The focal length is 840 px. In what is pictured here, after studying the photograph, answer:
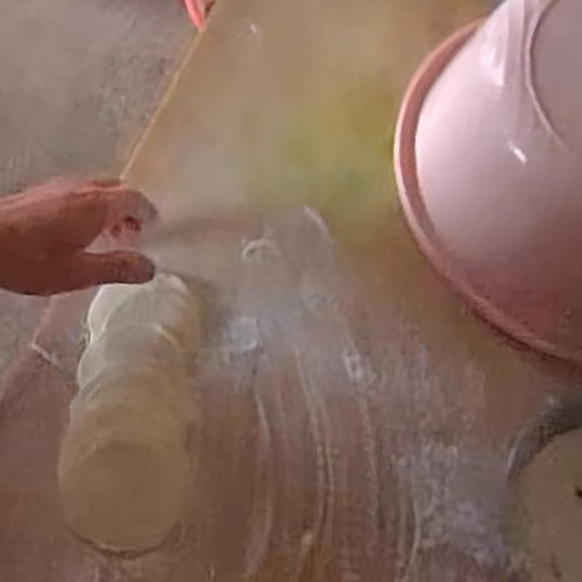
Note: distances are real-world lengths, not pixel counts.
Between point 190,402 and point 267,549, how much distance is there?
0.109 m

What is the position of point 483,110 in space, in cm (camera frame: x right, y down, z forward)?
(14.3, -13.5, 64.5)

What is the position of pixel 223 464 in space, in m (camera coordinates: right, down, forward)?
(-0.046, 0.117, 0.560)

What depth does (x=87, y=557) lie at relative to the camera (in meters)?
0.533

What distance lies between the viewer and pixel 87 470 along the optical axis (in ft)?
1.785

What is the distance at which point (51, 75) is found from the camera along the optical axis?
158.3 cm

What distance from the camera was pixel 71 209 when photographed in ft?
1.661

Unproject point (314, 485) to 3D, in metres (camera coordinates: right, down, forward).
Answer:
(0.015, 0.132, 0.574)

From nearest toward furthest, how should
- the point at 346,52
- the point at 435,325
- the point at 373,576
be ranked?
the point at 373,576 → the point at 435,325 → the point at 346,52

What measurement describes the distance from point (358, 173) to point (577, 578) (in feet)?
1.090

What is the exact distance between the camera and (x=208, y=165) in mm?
658

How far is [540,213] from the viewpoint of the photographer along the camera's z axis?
2.119ft

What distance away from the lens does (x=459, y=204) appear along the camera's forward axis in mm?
661

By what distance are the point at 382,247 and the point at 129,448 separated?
9.88 inches

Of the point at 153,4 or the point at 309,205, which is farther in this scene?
the point at 153,4

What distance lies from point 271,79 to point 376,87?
0.088 metres

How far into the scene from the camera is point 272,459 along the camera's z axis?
574 millimetres

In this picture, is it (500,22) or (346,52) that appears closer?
(500,22)

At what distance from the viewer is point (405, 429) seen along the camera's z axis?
23.83 inches

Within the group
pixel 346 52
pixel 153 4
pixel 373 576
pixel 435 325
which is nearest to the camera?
pixel 373 576

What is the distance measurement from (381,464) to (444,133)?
257 mm

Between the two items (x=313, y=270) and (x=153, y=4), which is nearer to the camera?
(x=313, y=270)

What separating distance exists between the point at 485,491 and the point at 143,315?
0.267 m
